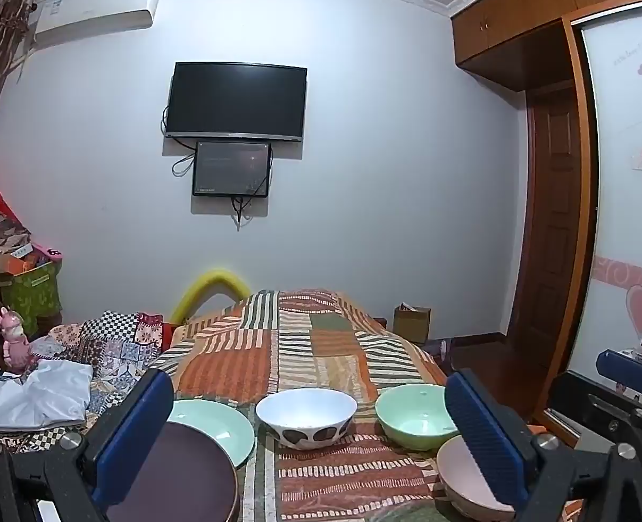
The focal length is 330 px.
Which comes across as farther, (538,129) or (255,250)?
(538,129)

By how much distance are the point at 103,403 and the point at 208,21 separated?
6.373ft

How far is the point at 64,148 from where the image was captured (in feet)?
4.458

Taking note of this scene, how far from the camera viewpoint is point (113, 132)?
1435 millimetres

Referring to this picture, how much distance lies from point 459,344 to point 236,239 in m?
1.746

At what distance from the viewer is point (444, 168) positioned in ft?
6.456

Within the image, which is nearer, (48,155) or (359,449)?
(359,449)

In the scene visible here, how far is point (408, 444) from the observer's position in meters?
0.382

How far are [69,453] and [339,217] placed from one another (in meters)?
1.822

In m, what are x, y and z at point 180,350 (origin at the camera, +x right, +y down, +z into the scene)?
(-0.350, 0.221, 0.738)

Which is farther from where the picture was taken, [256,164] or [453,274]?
[453,274]

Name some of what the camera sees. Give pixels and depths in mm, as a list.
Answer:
- mint green bowl [411, 414]: 473 mm
- patchwork bedspread [321, 472]: 337 mm
- pink bowl [467, 483]: 299 mm
- mint green plate [217, 427]: 425 mm
- dark brown plate [174, 494]: 260 mm

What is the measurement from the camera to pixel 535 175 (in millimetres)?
1995

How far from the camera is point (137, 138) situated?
4.863 ft

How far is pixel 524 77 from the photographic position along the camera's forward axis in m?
1.742

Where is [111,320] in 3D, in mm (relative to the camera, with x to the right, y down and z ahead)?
(-769, 210, 1009)

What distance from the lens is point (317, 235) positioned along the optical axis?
6.004 ft

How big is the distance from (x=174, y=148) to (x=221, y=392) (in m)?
1.452
